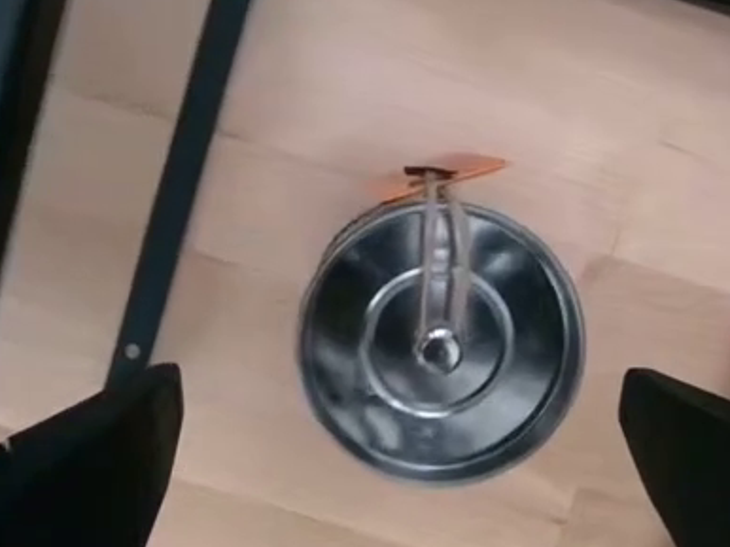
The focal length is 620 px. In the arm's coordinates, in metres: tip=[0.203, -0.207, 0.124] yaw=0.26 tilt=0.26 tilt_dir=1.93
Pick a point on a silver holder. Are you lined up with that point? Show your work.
Silver holder: pixel (441, 347)
Where the gripper would land: (396, 340)
Offset right in the image ≈ 0.012 m
Offset up in the image ≈ -0.001 m
Image right, in the arm's axes = (cos(yaw), sin(yaw)) = (cos(0.26), sin(0.26)) = (0.966, 0.257)
Image up, in the arm's axes = (-sin(yaw), cos(yaw)) = (-0.257, 0.966)
Move = offset right × image right + offset up × image up = 0.012 × (0.966, 0.257) + (-0.001) × (-0.257, 0.966) = (0.012, 0.002) m
Goal = tip + move = (0.203, -0.207) + (0.012, 0.002) = (0.215, -0.205) m
Distance to move = √(0.012² + 0.002²) = 0.012 m
Lined up (within 0.02 m)? 0.012 < 0.02, so yes
